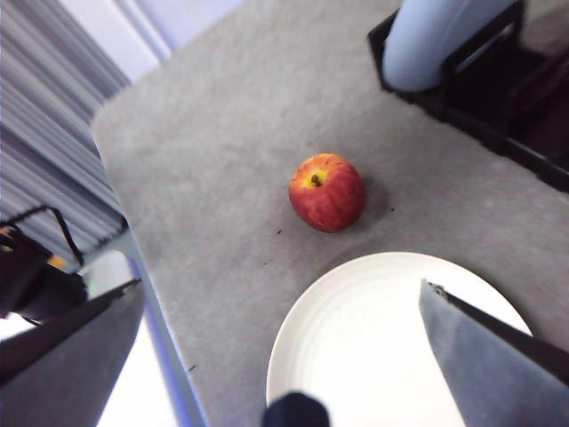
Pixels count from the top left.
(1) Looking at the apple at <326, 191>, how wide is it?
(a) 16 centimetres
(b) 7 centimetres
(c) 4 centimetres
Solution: (b) 7 centimetres
